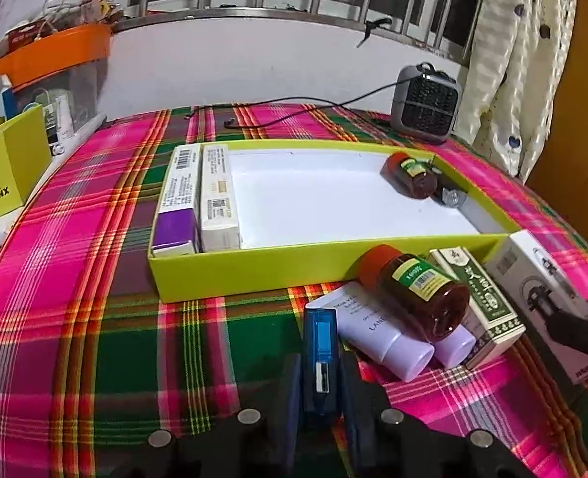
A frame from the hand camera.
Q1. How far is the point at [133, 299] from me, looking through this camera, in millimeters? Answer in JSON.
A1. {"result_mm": 158}

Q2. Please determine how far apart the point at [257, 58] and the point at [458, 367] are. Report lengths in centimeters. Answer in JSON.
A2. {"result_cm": 77.3}

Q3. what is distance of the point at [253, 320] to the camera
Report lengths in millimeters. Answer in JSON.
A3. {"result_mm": 156}

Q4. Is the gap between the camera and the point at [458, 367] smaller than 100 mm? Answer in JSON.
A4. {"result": false}

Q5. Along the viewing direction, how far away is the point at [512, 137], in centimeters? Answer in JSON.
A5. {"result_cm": 74.7}

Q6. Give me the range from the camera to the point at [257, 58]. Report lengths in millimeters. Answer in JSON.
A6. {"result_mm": 654}

